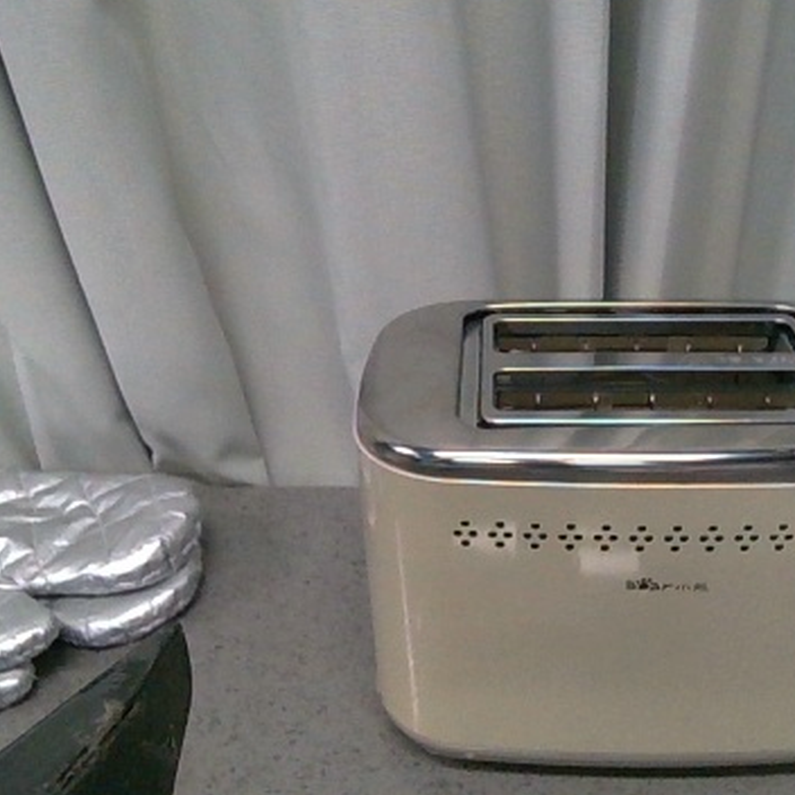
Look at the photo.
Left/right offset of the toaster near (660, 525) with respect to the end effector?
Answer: right 2.5 in
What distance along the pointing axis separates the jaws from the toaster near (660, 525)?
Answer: ~7.9 in
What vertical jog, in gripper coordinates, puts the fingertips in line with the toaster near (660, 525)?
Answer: down 4.9 in
